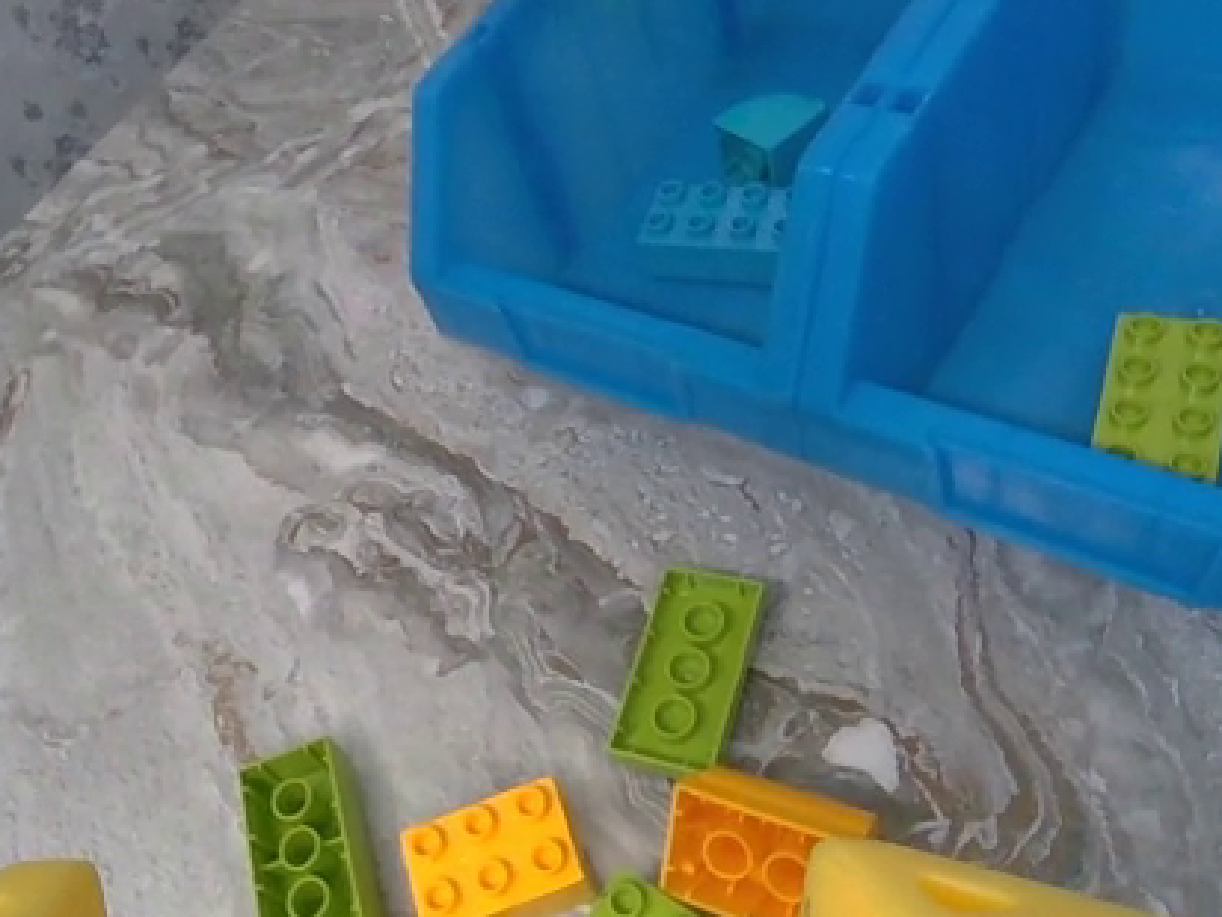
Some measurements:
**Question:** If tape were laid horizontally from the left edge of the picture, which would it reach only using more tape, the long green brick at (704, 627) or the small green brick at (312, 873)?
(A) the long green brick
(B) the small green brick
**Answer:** A

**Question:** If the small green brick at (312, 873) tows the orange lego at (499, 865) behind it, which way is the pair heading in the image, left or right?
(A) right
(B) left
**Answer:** B

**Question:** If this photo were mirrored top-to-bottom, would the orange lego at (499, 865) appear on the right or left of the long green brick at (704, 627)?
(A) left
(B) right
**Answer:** A

